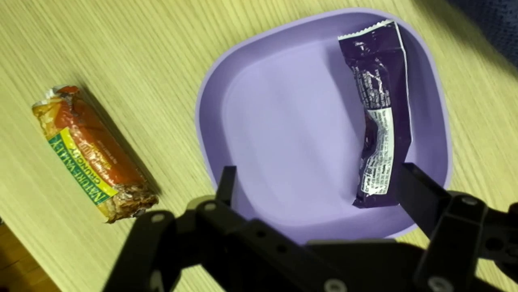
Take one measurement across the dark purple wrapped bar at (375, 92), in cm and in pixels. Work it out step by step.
Real span ≈ 13.8 cm
Edges: (370, 26), (386, 206)
Span in the image = sqrt((386 - 370)^2 + (206 - 26)^2) = 181 px
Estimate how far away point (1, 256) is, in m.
1.141
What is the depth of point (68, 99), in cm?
23.8
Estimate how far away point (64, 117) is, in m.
0.235
